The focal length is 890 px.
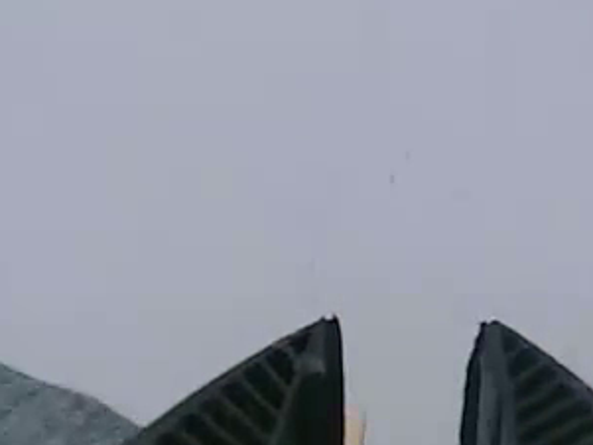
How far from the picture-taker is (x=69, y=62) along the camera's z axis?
419 mm

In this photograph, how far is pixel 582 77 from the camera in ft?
1.012

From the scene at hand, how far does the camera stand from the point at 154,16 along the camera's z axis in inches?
15.20

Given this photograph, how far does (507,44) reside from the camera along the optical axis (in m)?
0.315

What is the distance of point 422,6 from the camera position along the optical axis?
0.324 meters

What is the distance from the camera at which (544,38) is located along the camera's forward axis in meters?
0.308

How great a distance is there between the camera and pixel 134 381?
1.604 feet

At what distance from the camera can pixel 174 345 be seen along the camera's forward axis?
0.464 meters
